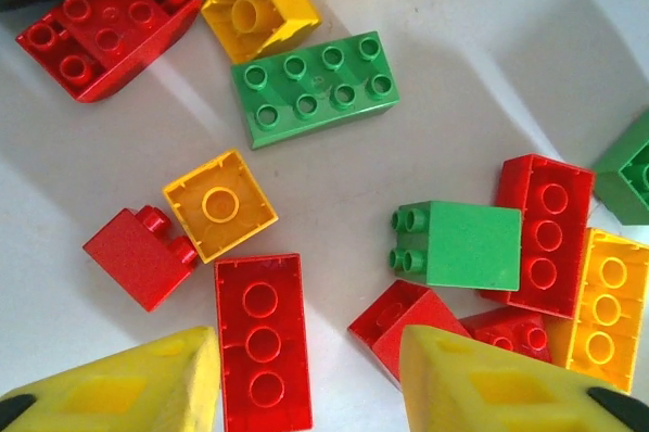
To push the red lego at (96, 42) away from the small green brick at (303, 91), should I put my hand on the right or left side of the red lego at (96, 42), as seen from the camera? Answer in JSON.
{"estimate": "right"}

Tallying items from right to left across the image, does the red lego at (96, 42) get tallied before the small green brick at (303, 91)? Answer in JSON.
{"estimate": "no"}

